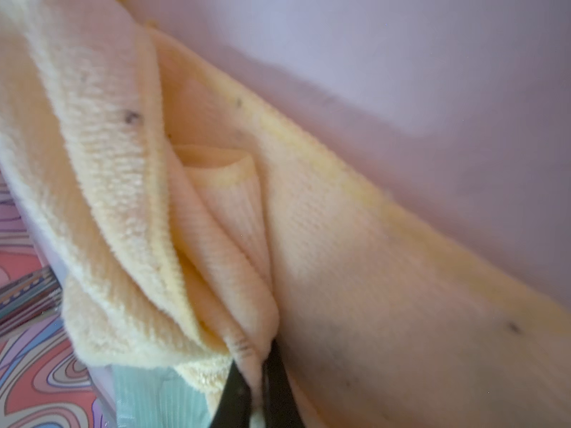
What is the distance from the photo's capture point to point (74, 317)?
0.081 m

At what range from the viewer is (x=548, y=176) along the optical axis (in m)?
0.046

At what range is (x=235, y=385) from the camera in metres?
0.065

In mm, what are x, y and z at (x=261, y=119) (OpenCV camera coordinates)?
(-7, -23, 63)

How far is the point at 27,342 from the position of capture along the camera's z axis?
0.482 metres

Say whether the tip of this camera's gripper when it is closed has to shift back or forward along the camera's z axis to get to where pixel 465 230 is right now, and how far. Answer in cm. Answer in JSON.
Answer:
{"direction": "back", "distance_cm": 4.0}

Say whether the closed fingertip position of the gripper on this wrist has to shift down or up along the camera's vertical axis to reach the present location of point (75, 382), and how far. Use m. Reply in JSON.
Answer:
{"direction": "down", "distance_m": 0.342}

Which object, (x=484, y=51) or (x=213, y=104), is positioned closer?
(x=484, y=51)

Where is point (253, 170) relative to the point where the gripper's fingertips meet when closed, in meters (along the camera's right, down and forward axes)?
(-0.005, -0.062, -0.028)

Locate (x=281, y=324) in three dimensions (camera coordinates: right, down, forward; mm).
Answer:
(-2, 39, 90)

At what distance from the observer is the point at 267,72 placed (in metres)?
0.060

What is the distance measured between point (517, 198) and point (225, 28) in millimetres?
74

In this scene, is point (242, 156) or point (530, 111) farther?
point (242, 156)

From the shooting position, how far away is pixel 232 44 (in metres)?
0.062

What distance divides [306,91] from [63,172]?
0.066 m

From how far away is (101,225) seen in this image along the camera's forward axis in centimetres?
5.6

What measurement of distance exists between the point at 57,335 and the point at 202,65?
76.3 centimetres

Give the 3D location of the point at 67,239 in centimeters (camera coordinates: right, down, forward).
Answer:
(-5.9, 0.6, 6.0)

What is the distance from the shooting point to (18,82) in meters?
0.055

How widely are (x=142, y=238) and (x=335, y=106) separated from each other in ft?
0.185

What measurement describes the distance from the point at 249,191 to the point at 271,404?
56 millimetres

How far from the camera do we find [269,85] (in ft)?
0.201

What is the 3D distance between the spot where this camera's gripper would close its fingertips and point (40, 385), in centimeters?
76.0

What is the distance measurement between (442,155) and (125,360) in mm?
112
